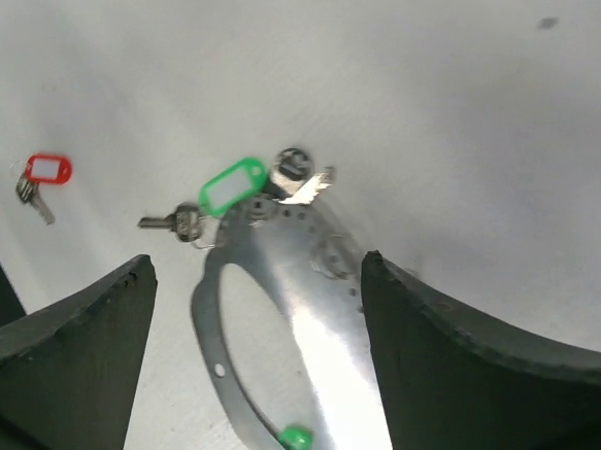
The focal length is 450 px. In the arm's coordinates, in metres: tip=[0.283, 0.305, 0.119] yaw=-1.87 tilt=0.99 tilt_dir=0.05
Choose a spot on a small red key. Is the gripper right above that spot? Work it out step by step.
Small red key: at (49, 167)
Spot straight below the gripper: (348, 247)
Error right in the image ~ -0.238 m
Error up in the image ~ 0.057 m
Image right, in the arm's axes = (cos(yaw), sin(yaw)) = (cos(-1.87), sin(-1.87)) = (-0.295, -0.956)
Image up, in the arm's axes = (-sin(yaw), cos(yaw)) = (0.956, -0.295)
Move = error right * image right + error up * image up = -0.238 * (-0.295, -0.956) + 0.057 * (0.956, -0.295) = (0.125, 0.211) m
Target = tip + move = (0.283, 0.305) + (0.125, 0.211) = (0.408, 0.516) m
Distance to move = sqrt(0.125**2 + 0.211**2) = 0.245 m
Lined up (within 0.02 m)? 0.245 >= 0.02, so no
